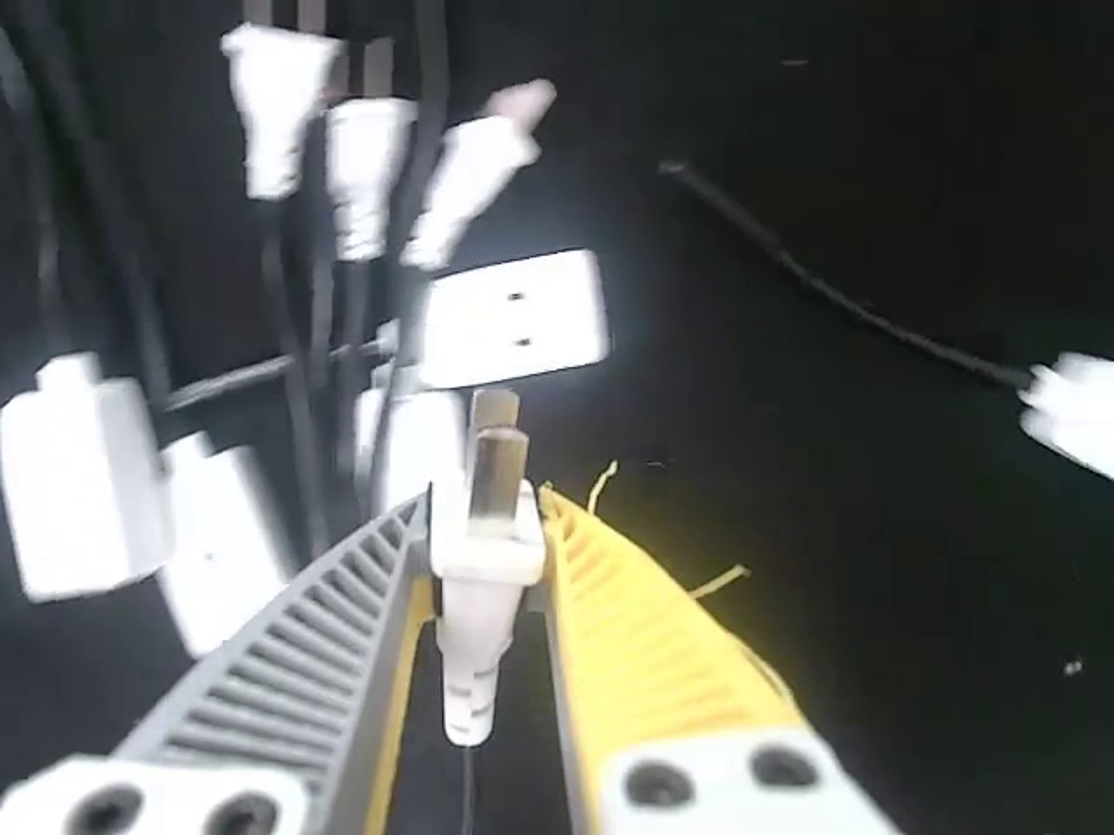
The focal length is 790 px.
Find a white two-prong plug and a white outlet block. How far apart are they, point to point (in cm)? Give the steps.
White two-prong plug: at (479, 552), depth ≈ 11.5 cm
White outlet block: at (512, 319), depth ≈ 21.2 cm
Offset in the image plane ≈ 4.5 cm
Depth offset = 21.2 - 11.5 = 9.7 cm
Distance = sqrt(offset in the image plane^2 + depth offset^2) = sqrt(4.5^2 + 9.7^2) = 10.7 cm
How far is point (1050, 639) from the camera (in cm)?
24.7
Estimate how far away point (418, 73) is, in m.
0.208
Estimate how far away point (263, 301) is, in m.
0.218
